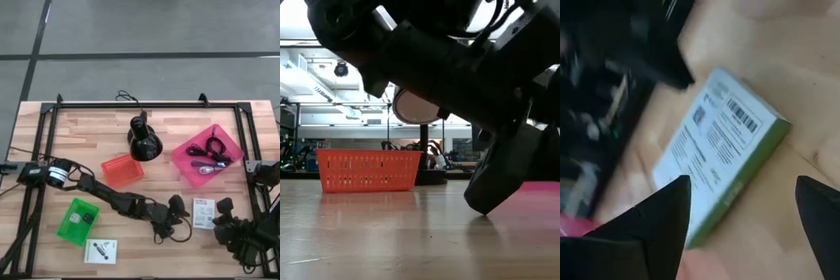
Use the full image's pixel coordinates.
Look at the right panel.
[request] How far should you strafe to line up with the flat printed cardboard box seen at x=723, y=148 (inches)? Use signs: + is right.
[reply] -0.4
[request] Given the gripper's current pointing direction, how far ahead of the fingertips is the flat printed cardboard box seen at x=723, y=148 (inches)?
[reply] 2.3
